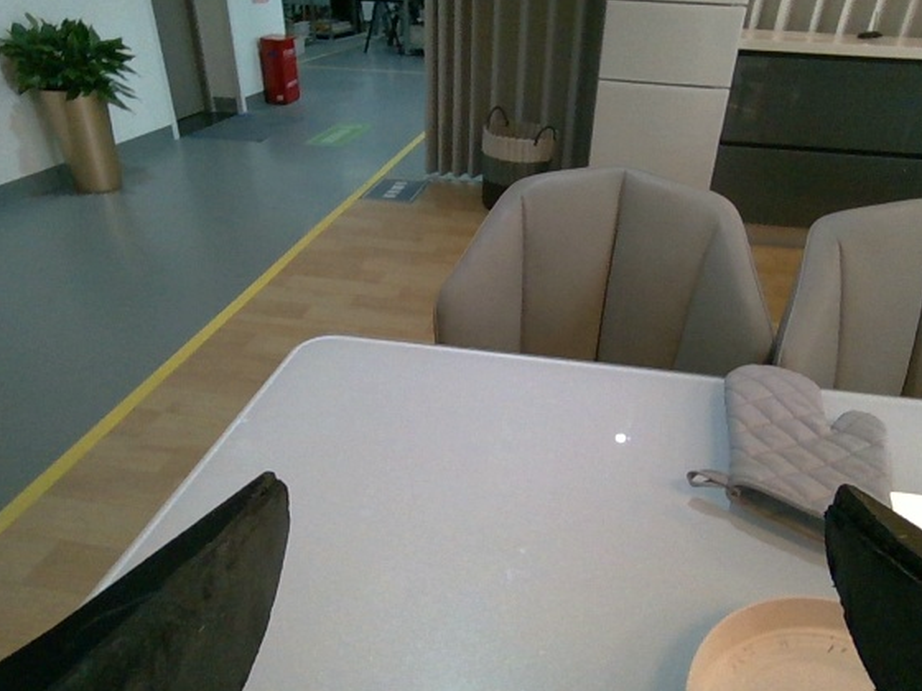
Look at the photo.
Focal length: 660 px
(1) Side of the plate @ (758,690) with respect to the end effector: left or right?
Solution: Right.
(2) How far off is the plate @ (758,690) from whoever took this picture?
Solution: 42.9 cm.
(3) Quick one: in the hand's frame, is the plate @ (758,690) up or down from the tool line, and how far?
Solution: Down by 33.2 cm.
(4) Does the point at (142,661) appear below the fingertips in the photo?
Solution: Yes.
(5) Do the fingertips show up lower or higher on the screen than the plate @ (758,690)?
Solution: Higher.
